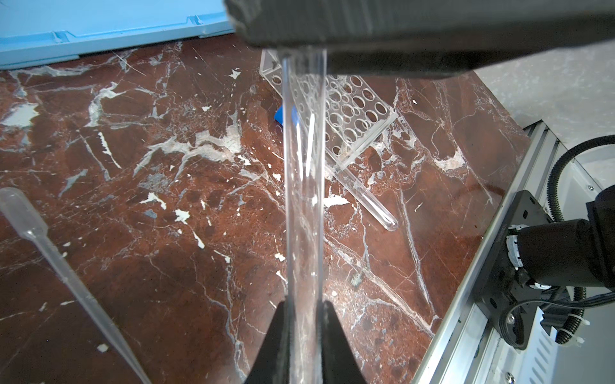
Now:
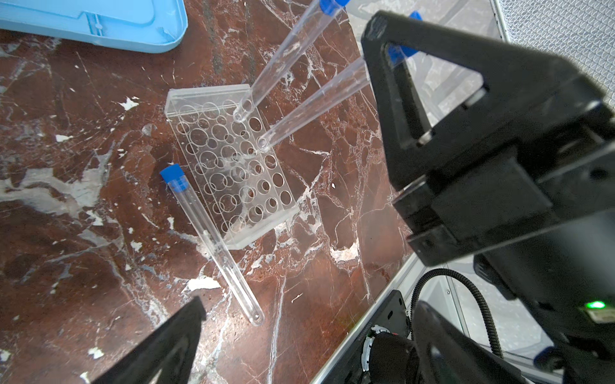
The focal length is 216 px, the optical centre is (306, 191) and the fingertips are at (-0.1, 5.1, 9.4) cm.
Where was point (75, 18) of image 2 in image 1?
[185, 23]
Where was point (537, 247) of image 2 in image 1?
out of view
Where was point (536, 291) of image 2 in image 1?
out of view
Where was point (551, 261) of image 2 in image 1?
out of view
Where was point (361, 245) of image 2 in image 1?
[465, 153]
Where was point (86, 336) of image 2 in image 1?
[269, 245]
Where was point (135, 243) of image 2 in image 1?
[276, 174]
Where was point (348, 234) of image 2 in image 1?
[446, 144]
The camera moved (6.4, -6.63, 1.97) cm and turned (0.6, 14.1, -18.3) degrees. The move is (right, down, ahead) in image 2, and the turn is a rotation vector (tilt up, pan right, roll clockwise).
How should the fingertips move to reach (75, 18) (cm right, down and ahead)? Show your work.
Same point in image 1: (185, 23)
Lens distortion: small
Without the rotation = (185, 23) rotated by (-0.6, -14.1, 18.3) degrees = (179, -42)
Parallax in x = 179 − 75 = 104 px
Pixels from centre = 179 − 306 = -127 px
Depth = (focal length × move right − pixels from centre × move ahead) ÷ parallax = (216 × 6.4 − (-127) × 1.97) ÷ 104 = (1382.4 − (-250.19)) ÷ 104 = 1632.59 ÷ 104 = 15.7 cm
Right of the camera ≈ -16.8 cm
Down from the camera ≈ -11.8 cm
Offset = (right, down, depth) − fingertips = (-16.8, -11.8, 15.7) − (-0.1, 5.1, 9.4) = (-16.7, -16.9, 6.3) cm
Would closing now pinch that exact spot? no
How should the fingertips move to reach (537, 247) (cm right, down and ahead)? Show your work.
Same point in image 1: out of view, so can't triangulate
Depth ≈ 8.0 cm
Right of the camera = (x − centre x) × depth ÷ focal length = (537 − 306) × 8.0 ÷ 216 = 8.6 cm
Down from the camera = (y − centre y) × depth ÷ focal length = (247 − 191) × 8.0 ÷ 216 = 2.1 cm
Offset = (right, down, depth) − fingertips = (8.6, 2.1, 8.0) − (-0.1, 5.1, 9.4) = (8.7, -3.0, -1.4) cm
Would closing now pinch that exact spot? no
